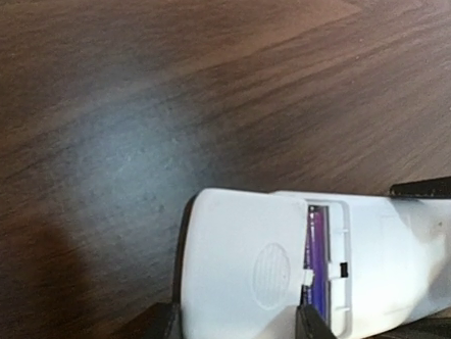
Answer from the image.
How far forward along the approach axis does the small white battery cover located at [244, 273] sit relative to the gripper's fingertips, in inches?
0.3 inches
